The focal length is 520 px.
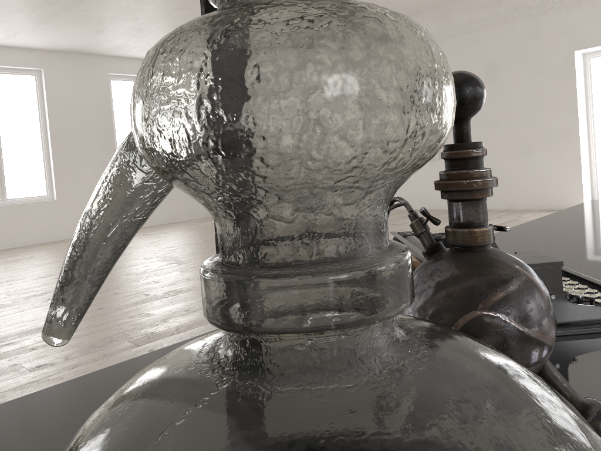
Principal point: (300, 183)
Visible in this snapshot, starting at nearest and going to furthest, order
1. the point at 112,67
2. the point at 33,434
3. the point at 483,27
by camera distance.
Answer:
the point at 33,434 → the point at 483,27 → the point at 112,67

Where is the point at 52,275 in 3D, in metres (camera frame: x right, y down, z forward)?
(-3.10, 1.15, 6.48)

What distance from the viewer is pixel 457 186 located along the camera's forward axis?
0.40 meters

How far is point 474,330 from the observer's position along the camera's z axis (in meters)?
0.37

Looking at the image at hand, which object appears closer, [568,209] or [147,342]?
[568,209]

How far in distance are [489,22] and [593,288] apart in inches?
374

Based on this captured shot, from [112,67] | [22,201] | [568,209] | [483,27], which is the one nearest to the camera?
[568,209]

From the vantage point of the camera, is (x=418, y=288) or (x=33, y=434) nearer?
(x=418, y=288)

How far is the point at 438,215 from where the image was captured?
30.7ft

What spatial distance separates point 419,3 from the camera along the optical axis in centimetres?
930

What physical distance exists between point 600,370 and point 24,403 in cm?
64

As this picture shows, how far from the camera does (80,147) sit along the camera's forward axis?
1083cm

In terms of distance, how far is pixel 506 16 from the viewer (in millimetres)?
9115

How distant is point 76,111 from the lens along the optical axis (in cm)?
1079

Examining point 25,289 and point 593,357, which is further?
point 25,289

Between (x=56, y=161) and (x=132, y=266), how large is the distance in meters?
4.97

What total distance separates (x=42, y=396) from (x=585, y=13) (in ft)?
31.2

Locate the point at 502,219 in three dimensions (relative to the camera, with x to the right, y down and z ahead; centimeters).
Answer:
(317, 57, 816)

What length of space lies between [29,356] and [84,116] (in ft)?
27.3

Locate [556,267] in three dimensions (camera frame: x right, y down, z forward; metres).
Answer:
(0.34, 0.11, 0.68)

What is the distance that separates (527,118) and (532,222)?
320 inches

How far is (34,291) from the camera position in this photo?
18.4 ft

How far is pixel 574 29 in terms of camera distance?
8387 mm
